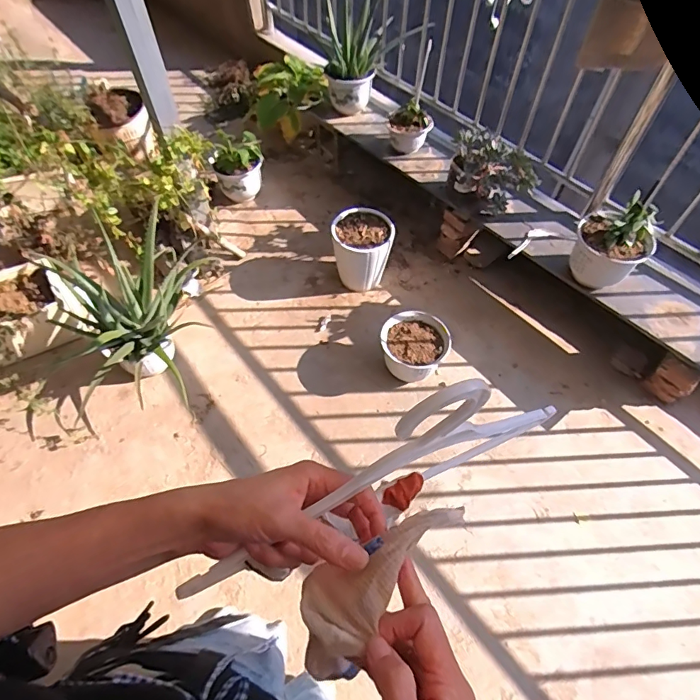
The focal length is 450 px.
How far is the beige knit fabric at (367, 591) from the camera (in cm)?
31.4
